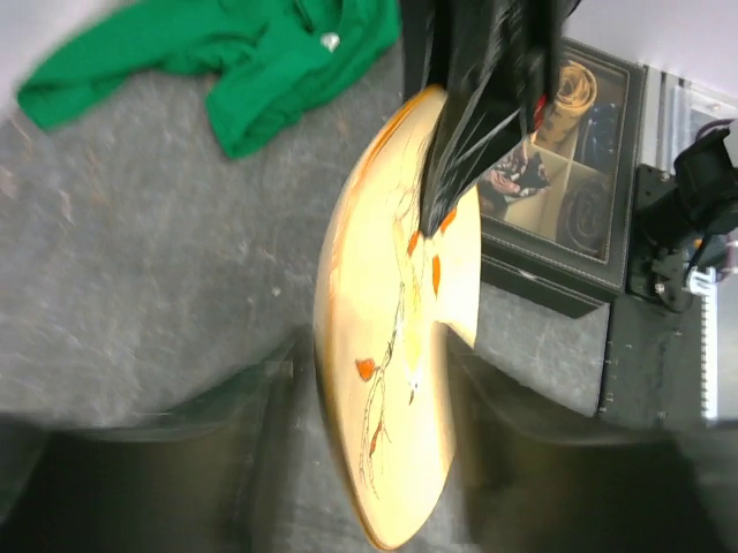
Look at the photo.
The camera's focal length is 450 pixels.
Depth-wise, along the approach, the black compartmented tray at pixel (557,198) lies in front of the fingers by 289mm.
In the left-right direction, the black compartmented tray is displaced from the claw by 196mm to the right.
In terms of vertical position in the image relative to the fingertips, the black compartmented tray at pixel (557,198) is further up.
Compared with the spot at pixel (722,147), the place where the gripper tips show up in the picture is lower.
